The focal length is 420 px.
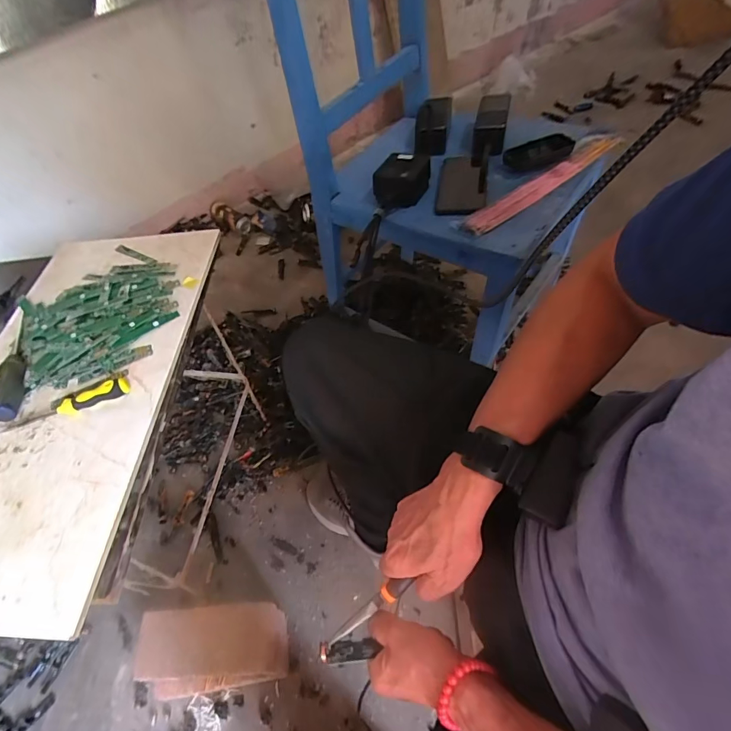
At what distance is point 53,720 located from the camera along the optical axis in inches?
23.72

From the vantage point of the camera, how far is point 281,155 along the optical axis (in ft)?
4.269

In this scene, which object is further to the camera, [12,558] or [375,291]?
[375,291]

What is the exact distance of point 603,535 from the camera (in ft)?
0.905

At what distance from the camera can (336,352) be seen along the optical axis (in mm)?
464

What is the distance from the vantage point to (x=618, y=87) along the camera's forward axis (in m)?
1.284

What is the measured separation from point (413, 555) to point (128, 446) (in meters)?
0.325

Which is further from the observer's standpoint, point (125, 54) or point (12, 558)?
point (125, 54)

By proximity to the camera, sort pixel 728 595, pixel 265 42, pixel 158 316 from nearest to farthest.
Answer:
1. pixel 728 595
2. pixel 158 316
3. pixel 265 42

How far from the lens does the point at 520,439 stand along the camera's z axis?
0.335 meters

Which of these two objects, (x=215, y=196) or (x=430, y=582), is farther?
(x=215, y=196)

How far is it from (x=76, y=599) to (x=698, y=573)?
46.5 cm

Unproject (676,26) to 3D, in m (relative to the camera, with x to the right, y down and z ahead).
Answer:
(0.786, -0.854, 1.215)

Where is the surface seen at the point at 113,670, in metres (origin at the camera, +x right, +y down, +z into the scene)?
(-0.445, 0.539, 0.653)

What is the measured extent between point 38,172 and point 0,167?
7.8 centimetres

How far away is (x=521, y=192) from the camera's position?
0.646 metres

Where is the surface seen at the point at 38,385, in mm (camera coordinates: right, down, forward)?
(-414, 28, 495)

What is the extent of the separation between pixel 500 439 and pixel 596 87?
143.7 centimetres

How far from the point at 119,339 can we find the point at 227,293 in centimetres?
71.5

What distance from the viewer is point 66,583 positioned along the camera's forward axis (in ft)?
1.133

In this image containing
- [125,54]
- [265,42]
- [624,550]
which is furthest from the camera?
[265,42]

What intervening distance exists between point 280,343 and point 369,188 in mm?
437

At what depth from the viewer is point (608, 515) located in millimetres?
284
